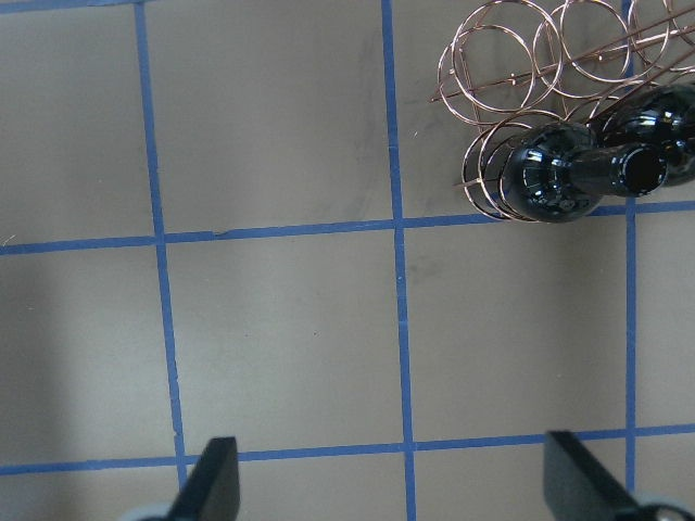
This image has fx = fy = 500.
Distance between pixel (484, 505) and the basket at (509, 65) please
18.2 inches
What's the distance to pixel (273, 170) from the camera position?
19.9 inches
Need depth of the basket at (509, 65) from the camera.
19.5 inches
Estimate depth: pixel (627, 63).
19.3 inches
Checking: how far is pixel (315, 439) from my camera right now?
21.1 inches
